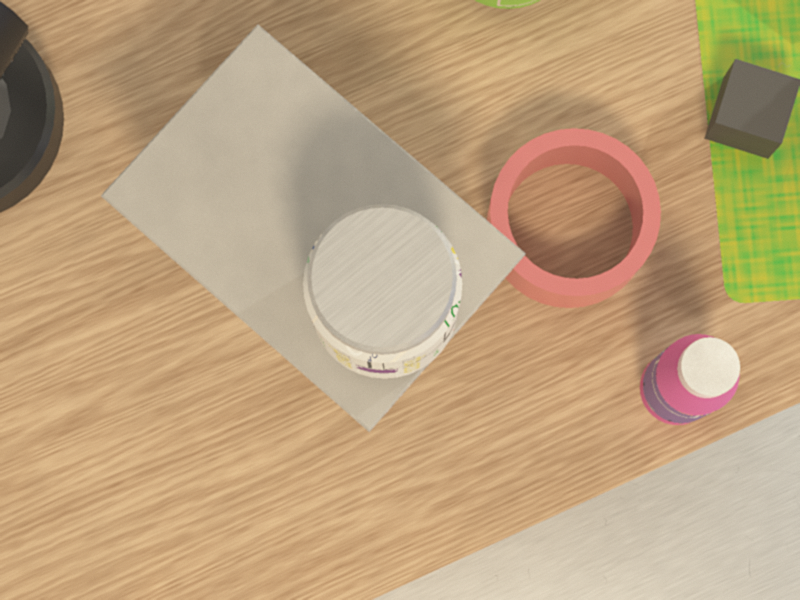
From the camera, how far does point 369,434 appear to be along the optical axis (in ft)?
3.37

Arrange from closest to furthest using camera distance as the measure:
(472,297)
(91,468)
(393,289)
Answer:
(393,289)
(472,297)
(91,468)

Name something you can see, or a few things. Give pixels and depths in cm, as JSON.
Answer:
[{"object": "bottle", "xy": [690, 379], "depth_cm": 91.2}, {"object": "cube", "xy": [752, 109], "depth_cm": 101.2}]

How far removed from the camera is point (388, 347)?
786mm

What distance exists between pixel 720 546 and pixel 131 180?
1025 mm

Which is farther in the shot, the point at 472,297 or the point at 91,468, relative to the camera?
the point at 91,468

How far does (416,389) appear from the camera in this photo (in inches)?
40.54

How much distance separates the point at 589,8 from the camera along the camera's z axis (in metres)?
1.06

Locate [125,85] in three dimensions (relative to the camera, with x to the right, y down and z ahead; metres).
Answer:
(-0.163, -0.127, 1.057)

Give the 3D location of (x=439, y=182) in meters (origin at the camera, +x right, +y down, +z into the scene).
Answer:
(0.020, -0.059, 0.894)

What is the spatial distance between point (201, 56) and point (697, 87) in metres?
0.29

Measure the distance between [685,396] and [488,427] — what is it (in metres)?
0.14

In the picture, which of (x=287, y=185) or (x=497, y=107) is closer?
(x=287, y=185)

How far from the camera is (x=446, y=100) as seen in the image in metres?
1.05

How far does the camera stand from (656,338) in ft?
3.39

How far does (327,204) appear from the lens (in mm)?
893

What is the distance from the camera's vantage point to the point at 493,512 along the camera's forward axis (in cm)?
101.9

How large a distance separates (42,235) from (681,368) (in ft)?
1.26
